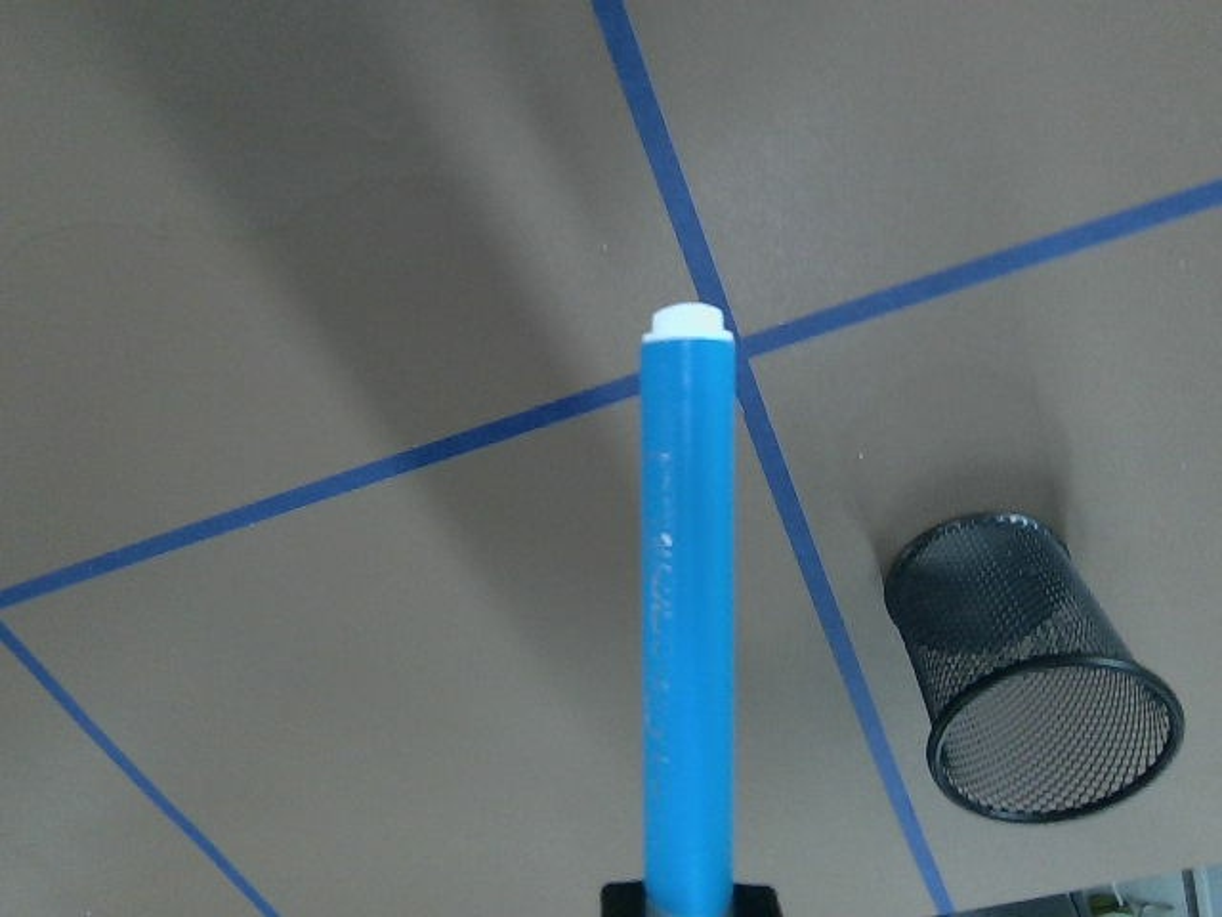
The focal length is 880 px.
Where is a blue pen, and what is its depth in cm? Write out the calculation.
Position in the image: (690, 344)
Edge pixels: (644, 610), (732, 610)
Apparent size = 732 − 644 = 88 px
Real size ≈ 1.2 cm
Depth = focal length × real size / apparent size = 880 × 1.2 / 88 = 12.0 cm
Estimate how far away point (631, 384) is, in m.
0.364
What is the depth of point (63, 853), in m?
0.553
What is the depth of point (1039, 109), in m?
0.302
